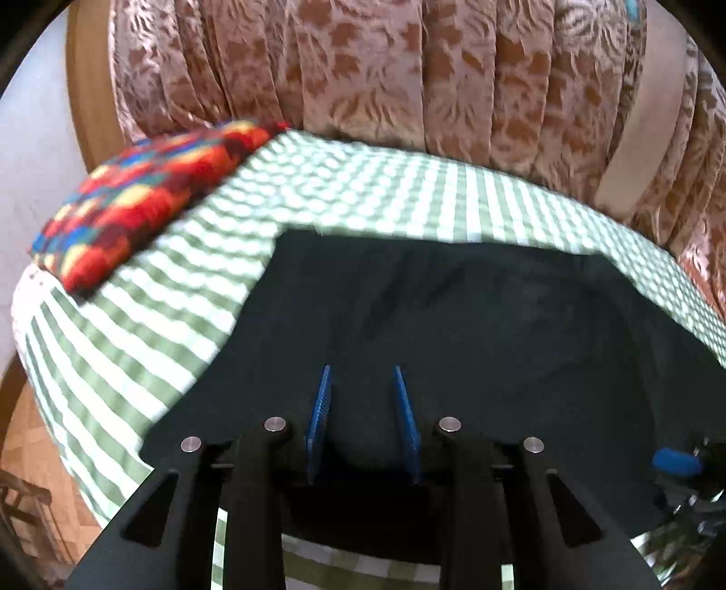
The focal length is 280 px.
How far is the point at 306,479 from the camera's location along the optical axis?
0.058m

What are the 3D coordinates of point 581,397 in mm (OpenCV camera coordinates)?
(136, 59, 128)

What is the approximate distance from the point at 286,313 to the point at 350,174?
0.821ft

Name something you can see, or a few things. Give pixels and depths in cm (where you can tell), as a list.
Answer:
- green-and-white checked sheet (114, 345)
- multicoloured patchwork cushion (145, 200): 22.7 cm
- pink-and-brown floral curtain (386, 68): 29.3 cm

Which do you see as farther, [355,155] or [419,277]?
[355,155]

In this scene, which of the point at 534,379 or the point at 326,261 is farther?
the point at 326,261

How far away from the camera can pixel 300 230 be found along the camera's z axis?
8.90 inches

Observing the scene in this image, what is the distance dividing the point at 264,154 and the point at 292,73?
0.522ft

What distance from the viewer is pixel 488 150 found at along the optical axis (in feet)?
1.200

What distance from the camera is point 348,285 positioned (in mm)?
191

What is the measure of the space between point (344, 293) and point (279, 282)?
49mm

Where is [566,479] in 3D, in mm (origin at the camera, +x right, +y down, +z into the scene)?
(52, 45, 46)

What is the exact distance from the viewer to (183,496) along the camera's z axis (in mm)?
42

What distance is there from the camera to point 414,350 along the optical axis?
162 mm

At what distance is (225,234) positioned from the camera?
262mm

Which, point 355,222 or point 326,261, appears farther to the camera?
point 355,222

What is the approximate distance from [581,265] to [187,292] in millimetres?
341

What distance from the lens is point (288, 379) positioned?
0.148m
